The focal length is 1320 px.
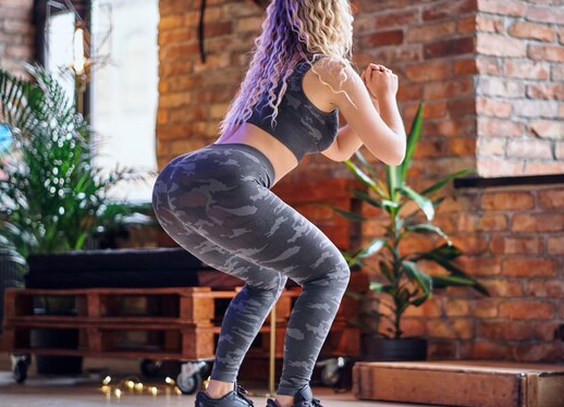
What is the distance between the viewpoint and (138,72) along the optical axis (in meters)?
7.37

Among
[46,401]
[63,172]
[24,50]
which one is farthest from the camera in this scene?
[24,50]

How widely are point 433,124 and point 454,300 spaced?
2.34ft

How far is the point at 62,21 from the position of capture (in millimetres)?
8030

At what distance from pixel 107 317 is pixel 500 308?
5.37 ft

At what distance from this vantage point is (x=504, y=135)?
17.2ft

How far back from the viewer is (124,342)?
6.64 m

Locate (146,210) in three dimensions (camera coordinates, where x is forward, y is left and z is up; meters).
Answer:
(6.34, 0.65, -0.03)

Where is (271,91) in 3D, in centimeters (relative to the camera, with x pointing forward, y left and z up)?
(344, 3, 29)

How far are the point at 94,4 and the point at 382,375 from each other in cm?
365

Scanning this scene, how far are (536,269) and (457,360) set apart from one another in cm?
46

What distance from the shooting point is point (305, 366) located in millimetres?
3497

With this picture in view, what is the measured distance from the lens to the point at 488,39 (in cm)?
521

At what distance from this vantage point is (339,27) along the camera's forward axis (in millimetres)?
3543

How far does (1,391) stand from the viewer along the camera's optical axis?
5250mm

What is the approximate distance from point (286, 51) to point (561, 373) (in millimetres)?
1638

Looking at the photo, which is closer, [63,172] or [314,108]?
[314,108]

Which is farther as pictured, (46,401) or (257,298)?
(46,401)

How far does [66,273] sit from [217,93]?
113 centimetres

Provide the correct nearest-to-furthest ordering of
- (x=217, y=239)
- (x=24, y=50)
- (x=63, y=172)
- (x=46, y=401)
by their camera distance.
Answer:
(x=217, y=239)
(x=46, y=401)
(x=63, y=172)
(x=24, y=50)

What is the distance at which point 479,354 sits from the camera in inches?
202

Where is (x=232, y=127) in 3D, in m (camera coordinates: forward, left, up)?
(3.56, 0.13, 0.20)

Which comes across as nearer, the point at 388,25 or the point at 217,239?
the point at 217,239
